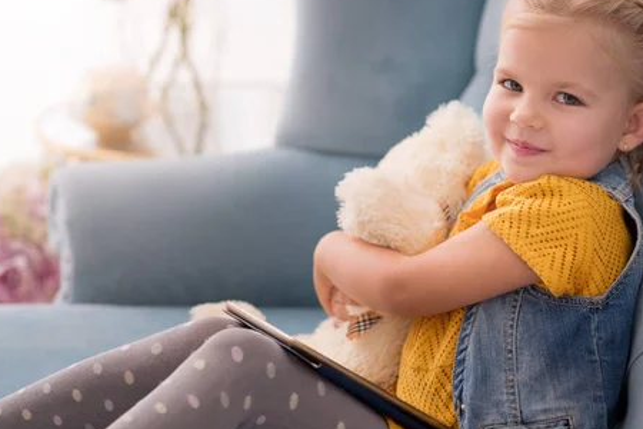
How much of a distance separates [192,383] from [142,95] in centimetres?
131

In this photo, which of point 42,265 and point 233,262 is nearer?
point 233,262

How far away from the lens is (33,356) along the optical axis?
4.80ft

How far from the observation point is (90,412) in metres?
1.17

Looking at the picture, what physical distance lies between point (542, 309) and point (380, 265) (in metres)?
0.18

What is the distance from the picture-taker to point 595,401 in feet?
3.71

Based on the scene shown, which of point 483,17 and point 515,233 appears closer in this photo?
point 515,233

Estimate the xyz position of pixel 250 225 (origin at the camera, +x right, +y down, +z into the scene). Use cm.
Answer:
(-11, 2, 173)

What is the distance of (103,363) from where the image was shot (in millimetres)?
1178

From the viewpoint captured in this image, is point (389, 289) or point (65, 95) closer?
point (389, 289)

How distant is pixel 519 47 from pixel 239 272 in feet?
2.34

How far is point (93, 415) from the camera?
1.17m

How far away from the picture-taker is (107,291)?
1.69m

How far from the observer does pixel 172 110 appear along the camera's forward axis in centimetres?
265

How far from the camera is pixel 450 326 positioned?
1.18 metres

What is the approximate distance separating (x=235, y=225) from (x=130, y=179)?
0.18 metres

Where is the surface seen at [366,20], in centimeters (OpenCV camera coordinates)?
(7, -32, 185)

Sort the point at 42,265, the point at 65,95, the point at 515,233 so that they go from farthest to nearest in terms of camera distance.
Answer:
1. the point at 65,95
2. the point at 42,265
3. the point at 515,233

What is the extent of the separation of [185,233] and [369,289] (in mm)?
558

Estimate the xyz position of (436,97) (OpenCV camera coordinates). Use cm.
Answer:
(19, -19, 183)

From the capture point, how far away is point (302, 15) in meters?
1.92

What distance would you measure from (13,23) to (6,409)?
5.59 feet

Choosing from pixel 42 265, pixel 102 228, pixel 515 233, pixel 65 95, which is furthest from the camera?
pixel 65 95
